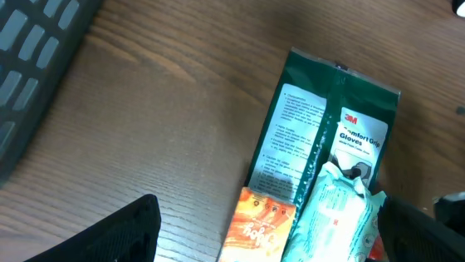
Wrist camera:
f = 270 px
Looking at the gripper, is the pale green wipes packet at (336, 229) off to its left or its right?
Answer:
Right.
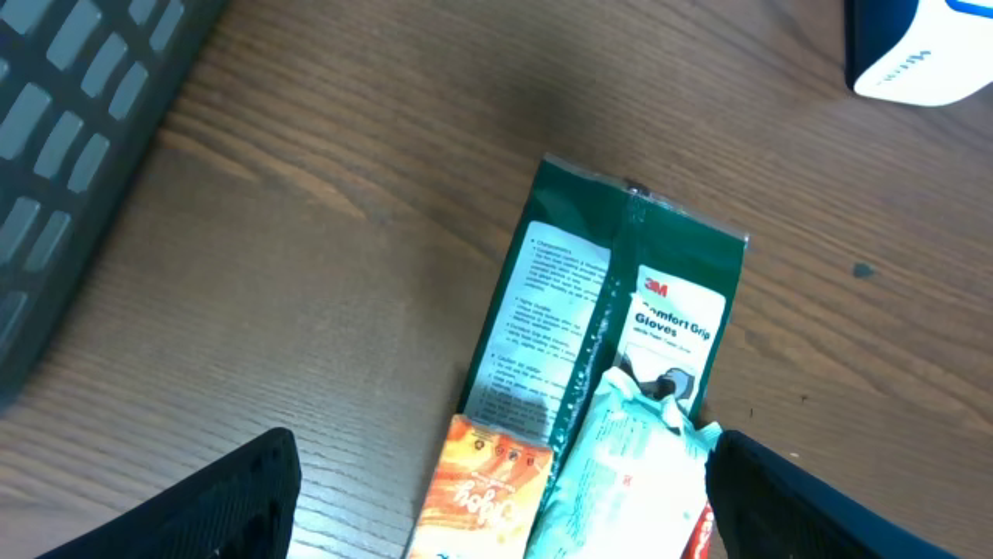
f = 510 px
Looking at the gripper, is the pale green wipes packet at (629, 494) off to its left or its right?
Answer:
Right.
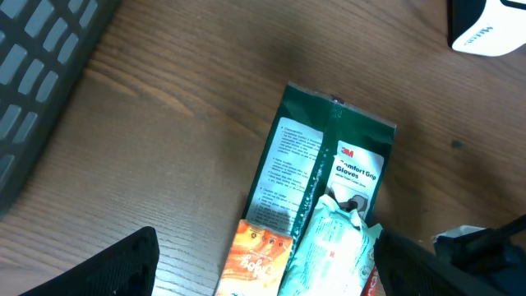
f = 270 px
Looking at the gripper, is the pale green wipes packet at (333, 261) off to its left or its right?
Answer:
Right.
